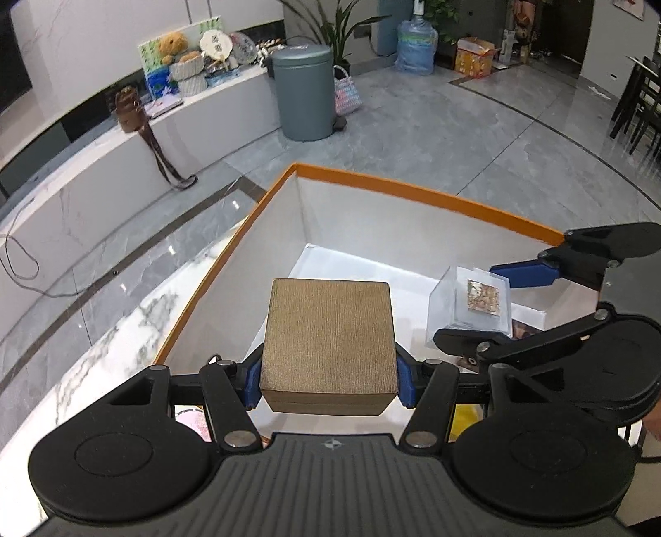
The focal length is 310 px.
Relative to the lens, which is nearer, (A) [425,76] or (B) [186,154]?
(B) [186,154]

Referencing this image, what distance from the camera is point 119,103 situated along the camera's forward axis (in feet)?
2.525

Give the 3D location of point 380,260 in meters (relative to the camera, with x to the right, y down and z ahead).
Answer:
(0.050, -0.015, 0.311)

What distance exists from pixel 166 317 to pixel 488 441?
321 mm

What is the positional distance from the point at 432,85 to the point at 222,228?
5.340 ft

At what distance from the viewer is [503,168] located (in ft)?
3.629

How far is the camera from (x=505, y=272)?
0.619 ft

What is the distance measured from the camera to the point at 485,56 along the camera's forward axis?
5.455ft

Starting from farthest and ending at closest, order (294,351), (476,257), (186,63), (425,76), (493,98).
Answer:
(425,76) > (493,98) > (186,63) > (476,257) > (294,351)

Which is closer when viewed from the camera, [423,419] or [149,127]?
[423,419]

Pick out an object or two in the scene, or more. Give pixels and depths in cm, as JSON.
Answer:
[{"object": "brown cardboard box", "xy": [329, 343], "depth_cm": 12.6}, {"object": "white marbled tabletop", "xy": [148, 328], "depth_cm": 28.8}]

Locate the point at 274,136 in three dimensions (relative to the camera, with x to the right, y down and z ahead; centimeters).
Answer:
(-26.1, -62.6, 127.3)

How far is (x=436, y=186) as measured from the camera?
1035mm

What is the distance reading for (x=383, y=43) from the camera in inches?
65.47

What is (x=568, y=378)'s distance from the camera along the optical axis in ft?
0.254

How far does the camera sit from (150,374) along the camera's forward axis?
0.082 meters

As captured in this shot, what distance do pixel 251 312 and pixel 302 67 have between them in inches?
41.74

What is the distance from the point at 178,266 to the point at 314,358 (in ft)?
2.914
